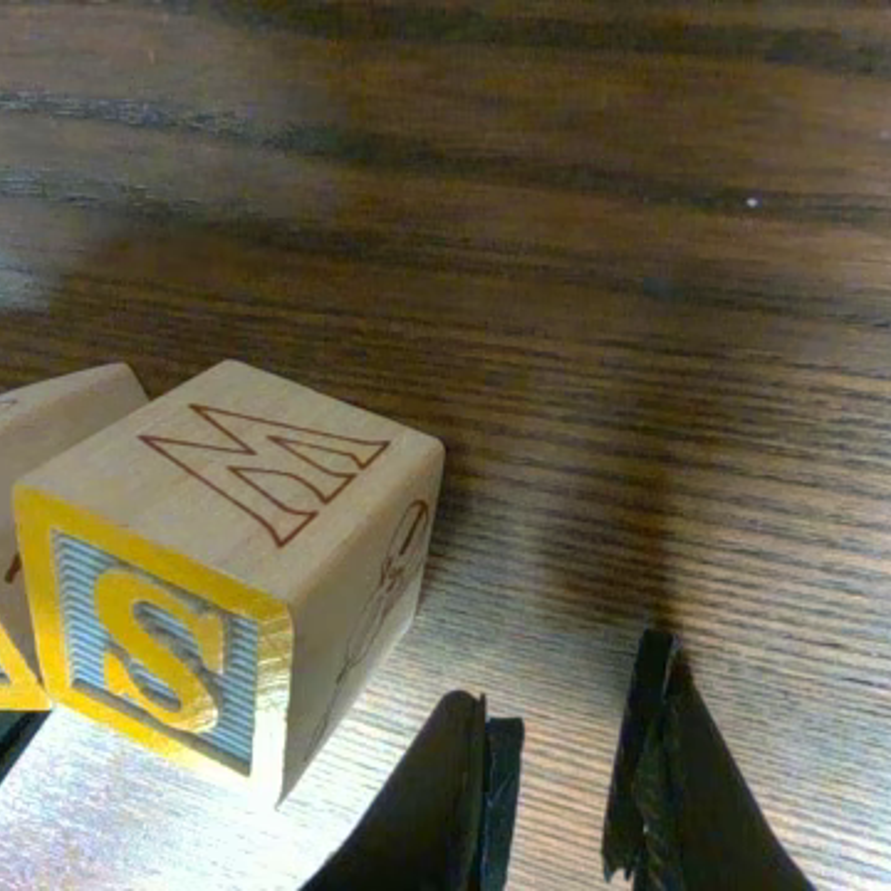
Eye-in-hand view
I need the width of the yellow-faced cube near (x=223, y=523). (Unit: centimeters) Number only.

4.2

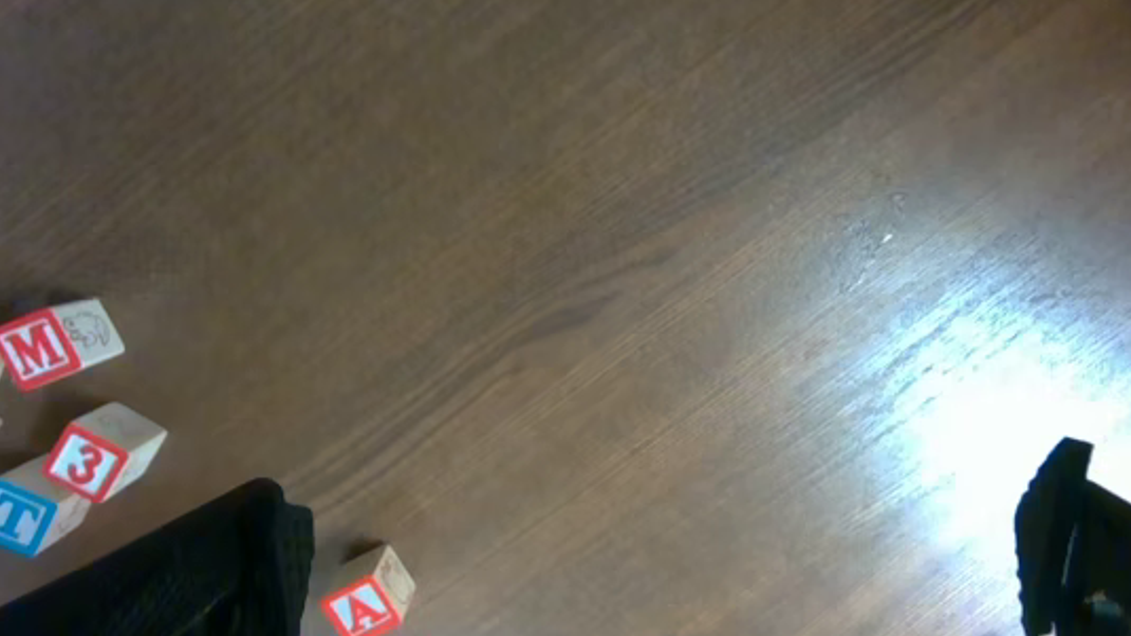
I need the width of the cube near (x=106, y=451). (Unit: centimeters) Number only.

3.9

